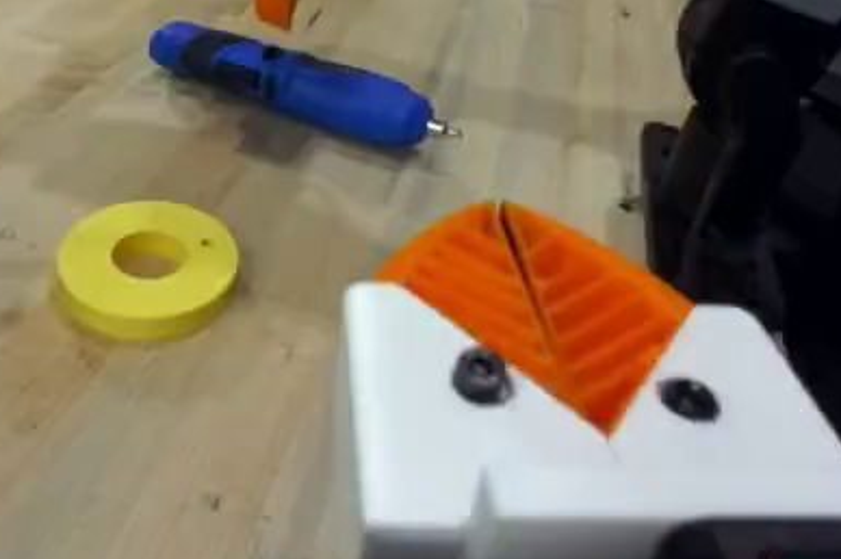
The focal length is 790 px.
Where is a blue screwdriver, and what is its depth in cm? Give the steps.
Pixel: (350, 100)
Opposite edges: (150, 42), (457, 134)
Apparent size = sqrt((457 - 150)^2 + (134 - 42)^2) = 320 px
Physical size: about 22.5 cm
Distance from the camera = focal length * physical size / apparent size = 790 * 22.5 / 320 = 55.5 cm
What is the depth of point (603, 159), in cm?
55.0
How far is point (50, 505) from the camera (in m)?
0.295
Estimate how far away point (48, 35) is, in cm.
60.8
